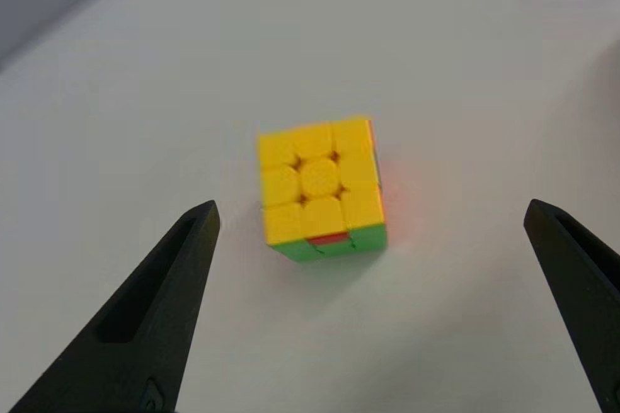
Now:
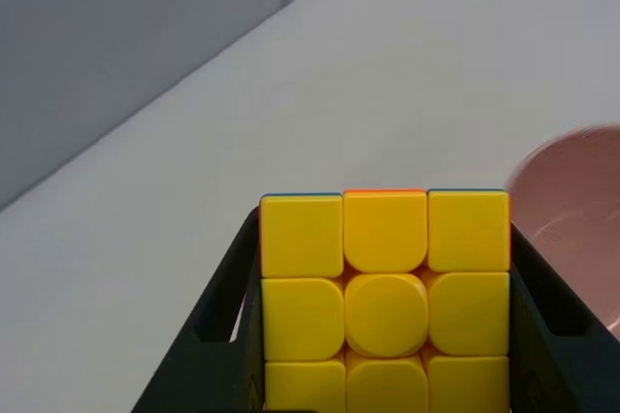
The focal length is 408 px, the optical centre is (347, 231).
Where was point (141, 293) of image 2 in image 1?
[268, 80]
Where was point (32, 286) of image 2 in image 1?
[153, 74]
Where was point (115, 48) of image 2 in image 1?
out of view
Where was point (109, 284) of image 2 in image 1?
[234, 71]
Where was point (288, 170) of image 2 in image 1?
out of view
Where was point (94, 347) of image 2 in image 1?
[224, 130]
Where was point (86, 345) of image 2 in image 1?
[215, 129]
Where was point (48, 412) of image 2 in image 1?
[185, 188]
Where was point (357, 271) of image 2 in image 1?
moved
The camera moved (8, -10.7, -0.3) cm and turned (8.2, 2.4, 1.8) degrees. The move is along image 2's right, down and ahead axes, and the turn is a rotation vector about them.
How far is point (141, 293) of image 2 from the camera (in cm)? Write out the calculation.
In image 1: (268, 80)
Lens distortion: small
Corrected for the turn = (268, 80) rotated by (-8.2, -2.4, -1.8) degrees = (250, 145)
Disparity in y = 145 - 293 = -148 px
Pixels from centre = 145 - 231 = -86 px
Depth = (focal length * move down - pixels from centre * move ahead) / disparity = (408 * (-10.7) - (-86) * (-0.3)) / (-148) = (-4365.6 - 25.8) / (-148) = -4391.4 / (-148) = 29.7 cm
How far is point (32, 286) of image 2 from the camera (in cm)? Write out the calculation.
In image 1: (153, 74)
Lens distortion: small
Corrected for the turn = (153, 74) rotated by (-8.2, -2.4, -1.8) degrees = (137, 142)
Disparity in y = 142 - 286 = -144 px
Pixels from centre = 142 - 231 = -89 px
Depth = (focal length * move down - pixels from centre * move ahead) / disparity = (408 * (-10.7) - (-89) * (-0.3)) / (-144) = (-4365.6 - 26.7) / (-144) = -4392.3 / (-144) = 30.5 cm
